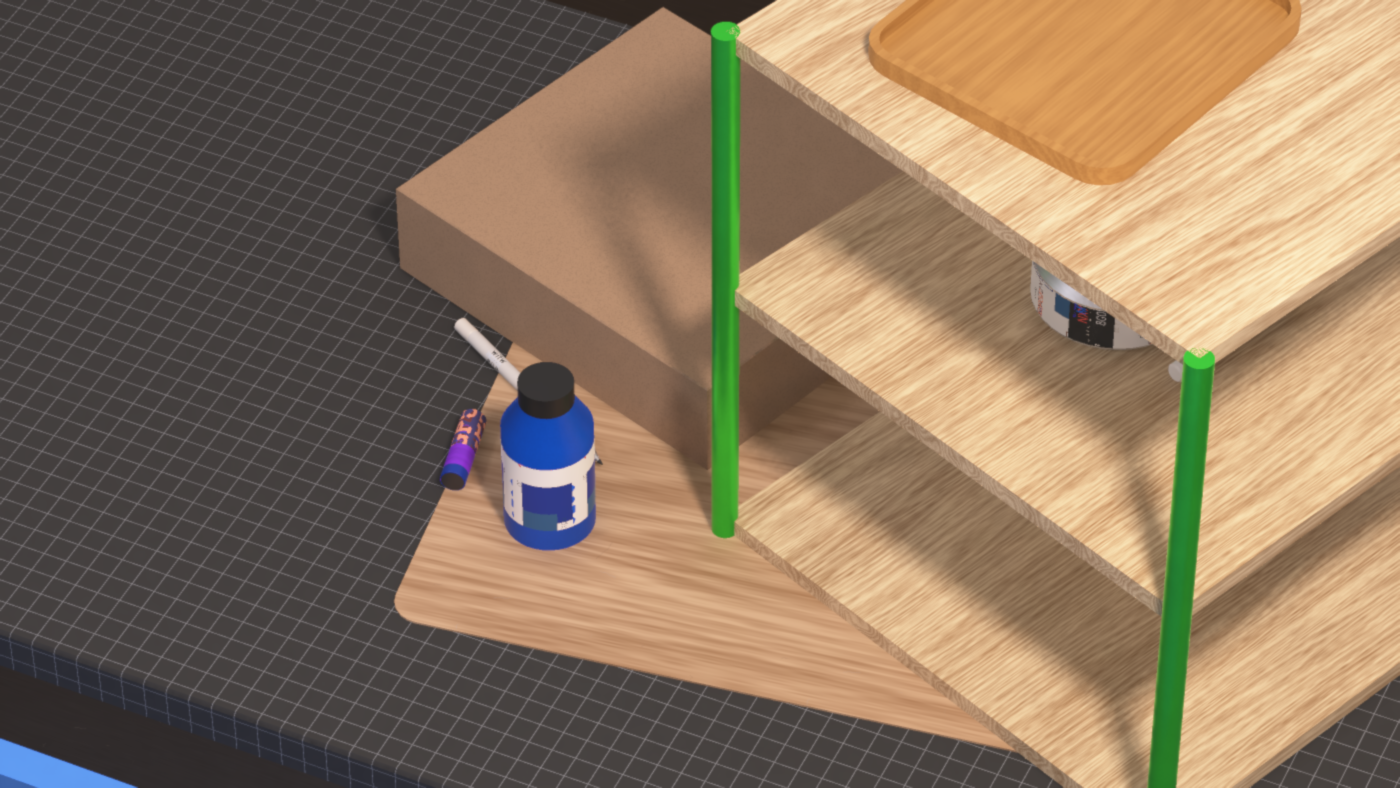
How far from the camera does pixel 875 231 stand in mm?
2740

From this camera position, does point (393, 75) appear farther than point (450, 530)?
Yes

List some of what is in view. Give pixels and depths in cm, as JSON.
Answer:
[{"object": "battery", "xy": [463, 450], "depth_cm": 286.0}, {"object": "box", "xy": [628, 227], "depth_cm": 291.8}]

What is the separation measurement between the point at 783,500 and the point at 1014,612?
5.75 inches

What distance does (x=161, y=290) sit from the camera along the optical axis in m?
2.974

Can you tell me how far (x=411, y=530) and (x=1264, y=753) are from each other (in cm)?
47.5

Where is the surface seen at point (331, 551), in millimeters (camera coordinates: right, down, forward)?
(-197, 84, 2826)

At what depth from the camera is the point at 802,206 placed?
2.930 m

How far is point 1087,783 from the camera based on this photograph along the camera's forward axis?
105.90 inches

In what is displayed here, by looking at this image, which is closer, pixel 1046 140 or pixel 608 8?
pixel 1046 140

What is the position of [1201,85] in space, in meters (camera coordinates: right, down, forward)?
(0.243, -0.149, 2.561)

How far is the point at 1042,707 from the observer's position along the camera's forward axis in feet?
8.949

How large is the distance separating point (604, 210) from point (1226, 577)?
51.5 cm

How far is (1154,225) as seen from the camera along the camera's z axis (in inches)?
98.14

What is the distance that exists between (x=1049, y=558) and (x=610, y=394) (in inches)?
10.47

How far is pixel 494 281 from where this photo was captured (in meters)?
2.920

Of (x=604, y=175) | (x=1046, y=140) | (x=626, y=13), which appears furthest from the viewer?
(x=626, y=13)

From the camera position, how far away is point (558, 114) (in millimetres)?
2987
